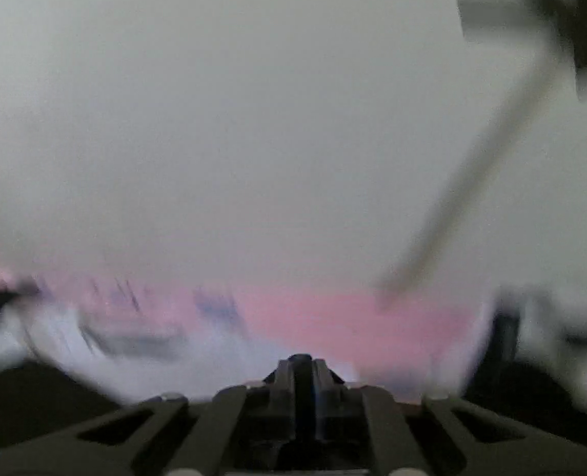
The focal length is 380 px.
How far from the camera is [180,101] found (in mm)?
280

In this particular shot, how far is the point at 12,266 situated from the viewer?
0.461 meters

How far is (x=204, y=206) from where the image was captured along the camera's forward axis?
31.9 cm

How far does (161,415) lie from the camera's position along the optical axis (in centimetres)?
7.5

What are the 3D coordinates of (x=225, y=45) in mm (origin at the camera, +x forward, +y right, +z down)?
(250, -49, -141)

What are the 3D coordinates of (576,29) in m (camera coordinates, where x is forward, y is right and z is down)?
(0.171, 0.183, -0.144)

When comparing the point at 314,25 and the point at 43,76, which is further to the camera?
the point at 43,76

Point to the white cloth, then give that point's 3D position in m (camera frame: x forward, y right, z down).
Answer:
[45,329], at (0.378, -0.298, 0.102)

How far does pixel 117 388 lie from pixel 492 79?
1.236ft

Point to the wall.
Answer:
[406, 88]

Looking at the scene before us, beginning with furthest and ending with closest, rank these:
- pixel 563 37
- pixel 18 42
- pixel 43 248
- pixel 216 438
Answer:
pixel 43 248 → pixel 18 42 → pixel 563 37 → pixel 216 438

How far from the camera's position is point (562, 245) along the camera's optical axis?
244 millimetres

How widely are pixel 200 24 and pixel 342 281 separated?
0.772 feet

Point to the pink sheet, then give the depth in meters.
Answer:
[317,317], 0.327 meters

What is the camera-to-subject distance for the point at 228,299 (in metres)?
0.364

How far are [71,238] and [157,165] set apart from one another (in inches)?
6.62

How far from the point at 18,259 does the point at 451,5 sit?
0.581m

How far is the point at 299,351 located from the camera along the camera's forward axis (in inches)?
12.20

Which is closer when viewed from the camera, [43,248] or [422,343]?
[422,343]

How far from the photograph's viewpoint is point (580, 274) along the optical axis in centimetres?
24.7
